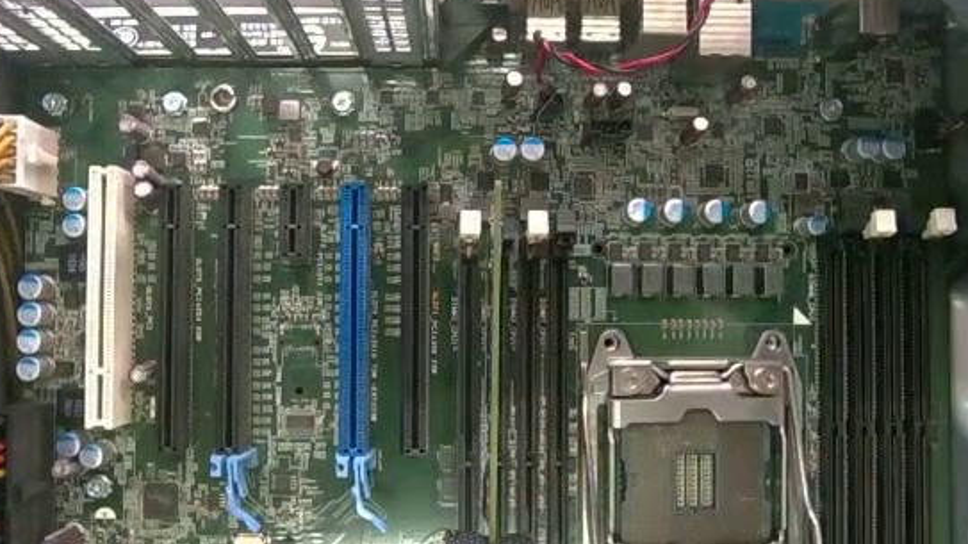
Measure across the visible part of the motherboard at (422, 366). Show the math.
Physical span: about 31.7 cm
Edges: (24, 380), (943, 350)
Span in the image = sqrt((943 - 24)^2 + (380 - 350)^2) = 919 px
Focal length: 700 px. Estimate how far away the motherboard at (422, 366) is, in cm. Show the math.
Depth = focal length * physical span / span in the image = 700 * 31.7 / 919 = 24.1 cm
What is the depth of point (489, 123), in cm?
24.5
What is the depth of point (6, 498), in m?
0.217
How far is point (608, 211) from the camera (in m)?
0.245
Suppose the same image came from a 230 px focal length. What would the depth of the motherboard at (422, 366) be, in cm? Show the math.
Depth = focal length * physical span / span in the image = 230 * 31.7 / 919 = 7.9 cm
